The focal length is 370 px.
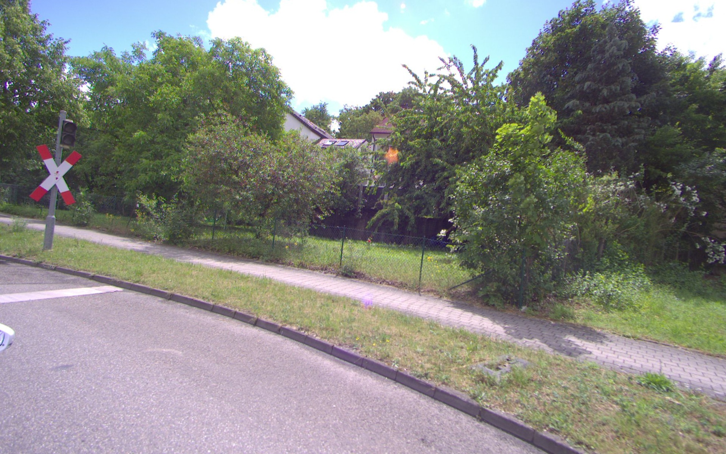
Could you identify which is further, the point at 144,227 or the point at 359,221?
the point at 359,221

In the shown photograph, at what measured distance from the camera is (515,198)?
8.23 m

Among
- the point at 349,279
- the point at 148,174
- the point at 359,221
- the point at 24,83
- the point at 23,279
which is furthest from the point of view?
the point at 359,221

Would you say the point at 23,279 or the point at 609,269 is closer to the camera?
the point at 23,279

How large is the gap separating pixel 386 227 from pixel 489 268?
16.4 meters

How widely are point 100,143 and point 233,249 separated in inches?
611

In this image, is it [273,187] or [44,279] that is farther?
[273,187]

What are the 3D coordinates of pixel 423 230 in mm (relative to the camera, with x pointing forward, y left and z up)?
(24444, -3838, 392)

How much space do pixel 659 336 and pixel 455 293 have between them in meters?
3.83

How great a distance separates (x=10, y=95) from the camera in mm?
10483

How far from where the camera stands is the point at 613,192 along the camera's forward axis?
1242 centimetres

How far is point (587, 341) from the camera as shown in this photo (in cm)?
612

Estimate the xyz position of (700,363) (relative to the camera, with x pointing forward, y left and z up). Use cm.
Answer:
(557, -500, -182)

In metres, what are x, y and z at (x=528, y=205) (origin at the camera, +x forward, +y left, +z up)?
(7.54, -3.30, 0.62)

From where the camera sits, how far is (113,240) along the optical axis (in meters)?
11.8

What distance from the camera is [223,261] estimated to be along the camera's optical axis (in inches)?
401

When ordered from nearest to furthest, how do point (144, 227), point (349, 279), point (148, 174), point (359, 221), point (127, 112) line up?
point (349, 279)
point (144, 227)
point (148, 174)
point (127, 112)
point (359, 221)

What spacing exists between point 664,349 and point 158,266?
386 inches

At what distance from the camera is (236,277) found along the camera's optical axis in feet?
25.9

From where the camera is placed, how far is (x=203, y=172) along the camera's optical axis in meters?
12.0

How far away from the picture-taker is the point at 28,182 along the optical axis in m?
20.4

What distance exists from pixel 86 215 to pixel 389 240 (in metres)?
16.5

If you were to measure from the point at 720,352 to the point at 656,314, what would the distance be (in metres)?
2.32
